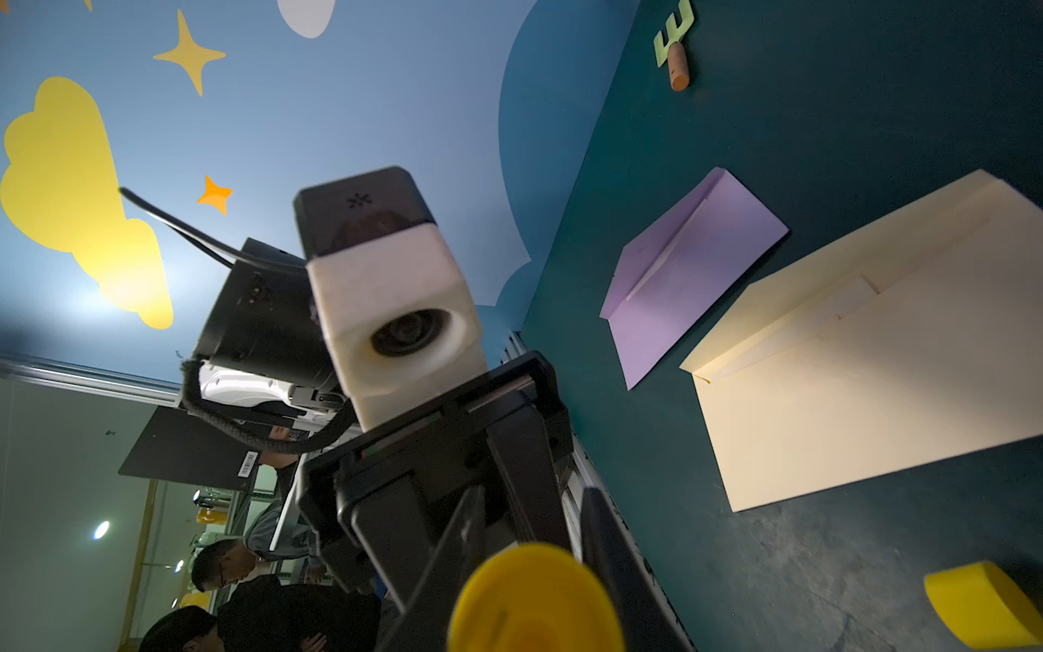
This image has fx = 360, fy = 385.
[INFO] range to the cream envelope at (849, 386): 9 inches
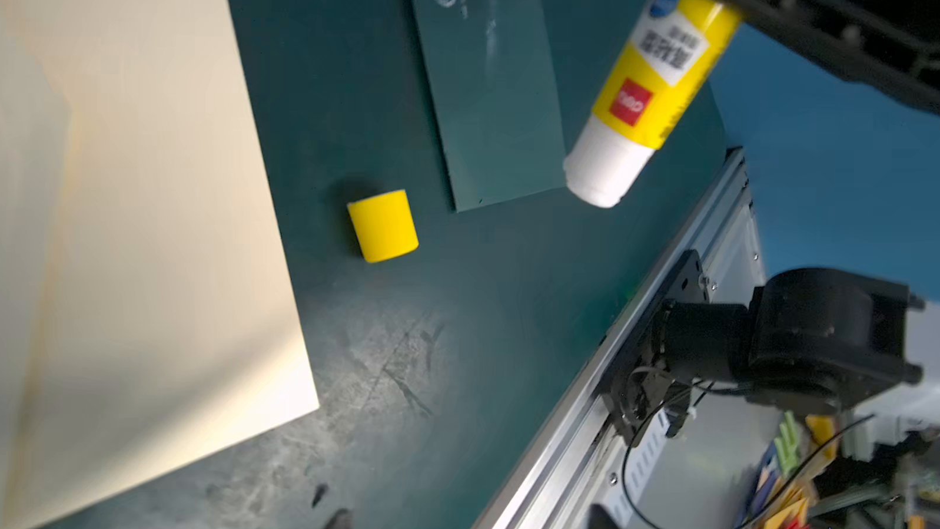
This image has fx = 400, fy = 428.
[INFO] range to the yellow glue stick: 4 inches
